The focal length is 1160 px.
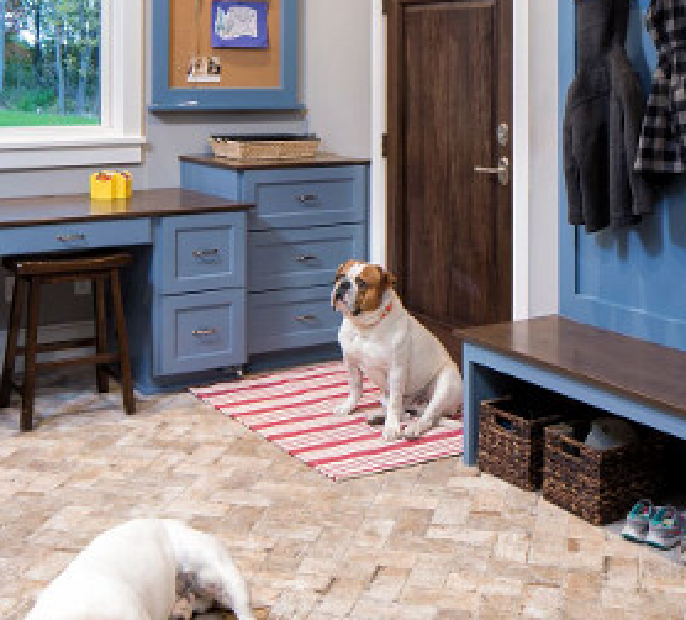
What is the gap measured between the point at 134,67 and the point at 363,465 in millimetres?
2321

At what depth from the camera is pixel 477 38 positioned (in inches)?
177

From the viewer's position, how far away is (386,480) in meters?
3.71

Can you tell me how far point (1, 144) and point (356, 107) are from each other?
1.56 metres

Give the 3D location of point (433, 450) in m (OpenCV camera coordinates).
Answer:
(0.31, 0.47, 3.97)

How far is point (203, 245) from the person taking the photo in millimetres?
4679

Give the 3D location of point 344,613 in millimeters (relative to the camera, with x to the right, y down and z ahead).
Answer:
(6, 708, 2790)

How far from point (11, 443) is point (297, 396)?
1105 mm

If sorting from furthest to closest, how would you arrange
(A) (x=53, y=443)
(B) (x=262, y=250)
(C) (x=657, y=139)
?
(B) (x=262, y=250), (A) (x=53, y=443), (C) (x=657, y=139)

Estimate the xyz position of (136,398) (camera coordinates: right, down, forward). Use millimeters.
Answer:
(-803, 342, 4635)

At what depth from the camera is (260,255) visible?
4.98m

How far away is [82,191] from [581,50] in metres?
2.49

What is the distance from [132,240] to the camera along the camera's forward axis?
4.52 meters

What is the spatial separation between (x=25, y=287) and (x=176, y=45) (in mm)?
1440

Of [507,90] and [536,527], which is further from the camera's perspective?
[507,90]

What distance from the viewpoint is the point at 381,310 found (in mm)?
3996

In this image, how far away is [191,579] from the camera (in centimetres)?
273

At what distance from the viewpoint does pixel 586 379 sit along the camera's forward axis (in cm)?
323

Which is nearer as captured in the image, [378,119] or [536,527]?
[536,527]

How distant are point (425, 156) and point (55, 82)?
5.53 feet

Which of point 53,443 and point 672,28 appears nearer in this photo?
point 672,28

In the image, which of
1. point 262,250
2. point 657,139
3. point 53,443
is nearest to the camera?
point 657,139

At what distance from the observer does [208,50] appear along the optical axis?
5364mm
